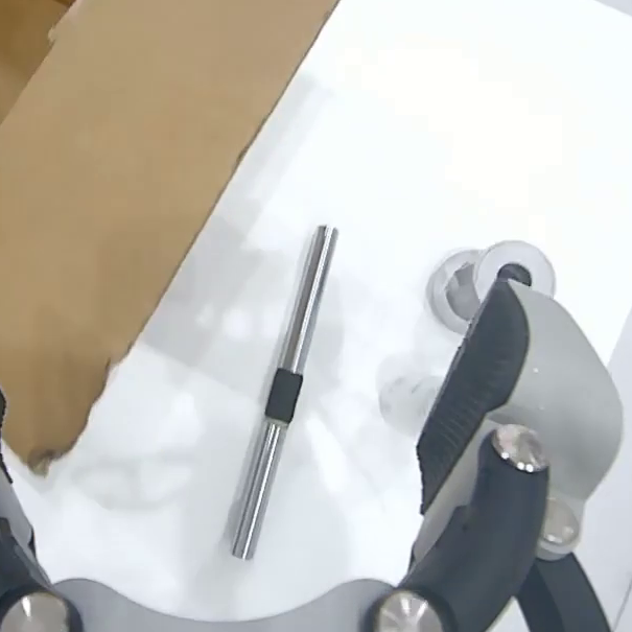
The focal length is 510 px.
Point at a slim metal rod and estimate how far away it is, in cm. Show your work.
Location: (263, 459)
Endpoints: (237, 556), (328, 227)
Span in pixels = sqrt((328 - 237)^2 + (556 - 227)^2) = 341 px
True span ≈ 21.9 cm
Distance = focal length * true span / span in pixels = 510 * 21.9 / 341 = 32.8 cm
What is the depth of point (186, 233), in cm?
18.5
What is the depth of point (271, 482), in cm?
32.7
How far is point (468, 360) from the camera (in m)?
0.096
